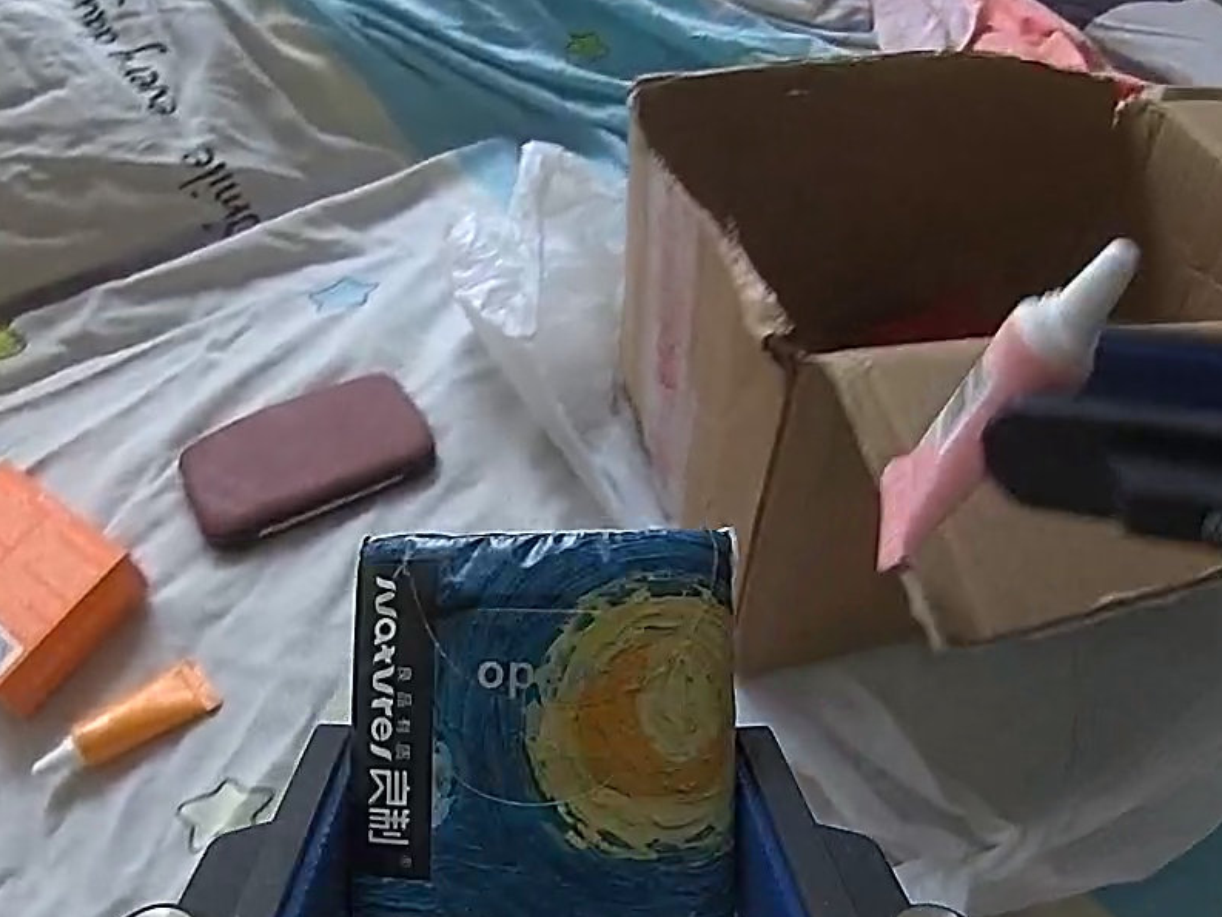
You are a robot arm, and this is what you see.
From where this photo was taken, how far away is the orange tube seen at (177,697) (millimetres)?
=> 323 mm.
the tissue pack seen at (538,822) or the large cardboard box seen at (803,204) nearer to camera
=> The tissue pack.
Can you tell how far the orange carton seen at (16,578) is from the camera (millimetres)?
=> 329 mm.
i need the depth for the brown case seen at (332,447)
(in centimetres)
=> 39.1 cm.
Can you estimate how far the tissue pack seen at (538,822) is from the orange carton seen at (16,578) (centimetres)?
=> 30.7 cm.
